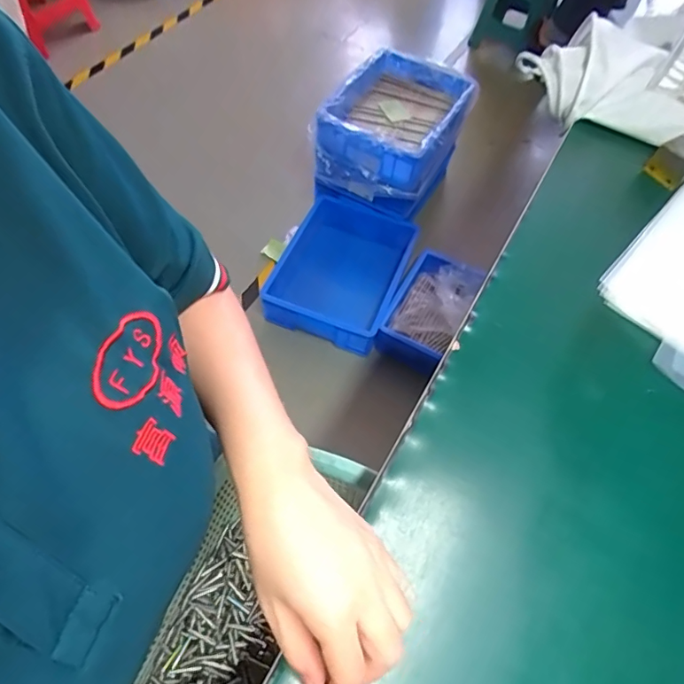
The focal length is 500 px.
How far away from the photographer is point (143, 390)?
22.7 cm

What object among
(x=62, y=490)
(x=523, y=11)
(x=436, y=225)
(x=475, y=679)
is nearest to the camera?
(x=62, y=490)

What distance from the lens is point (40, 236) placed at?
0.199 meters

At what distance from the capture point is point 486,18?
1769mm

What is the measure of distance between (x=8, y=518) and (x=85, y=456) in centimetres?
3.3

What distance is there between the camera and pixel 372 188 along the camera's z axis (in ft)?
4.168

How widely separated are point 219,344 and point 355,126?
1009 mm

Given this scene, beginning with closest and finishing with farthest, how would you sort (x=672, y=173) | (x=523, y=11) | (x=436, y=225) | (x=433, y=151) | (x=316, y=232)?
(x=672, y=173) → (x=433, y=151) → (x=316, y=232) → (x=523, y=11) → (x=436, y=225)

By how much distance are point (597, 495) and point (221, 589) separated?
309mm

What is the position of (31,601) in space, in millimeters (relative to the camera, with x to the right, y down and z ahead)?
(-112, 93, 180)

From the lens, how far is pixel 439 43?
2.067 m

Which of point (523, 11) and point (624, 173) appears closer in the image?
point (624, 173)

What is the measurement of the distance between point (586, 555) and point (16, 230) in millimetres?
390

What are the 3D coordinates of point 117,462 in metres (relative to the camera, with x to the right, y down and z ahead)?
(-0.096, 0.051, 0.213)

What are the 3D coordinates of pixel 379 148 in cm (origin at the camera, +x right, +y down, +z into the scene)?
(8.9, -46.0, 118.8)

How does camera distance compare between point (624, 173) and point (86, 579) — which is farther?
point (624, 173)

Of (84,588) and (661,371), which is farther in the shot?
(661,371)

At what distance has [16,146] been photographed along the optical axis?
19.4cm

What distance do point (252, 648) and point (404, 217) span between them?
112.6cm

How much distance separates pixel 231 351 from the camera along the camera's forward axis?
13.47 inches

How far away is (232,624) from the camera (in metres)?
0.406

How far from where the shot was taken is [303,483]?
29.3 cm

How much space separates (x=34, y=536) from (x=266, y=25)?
6.914 ft
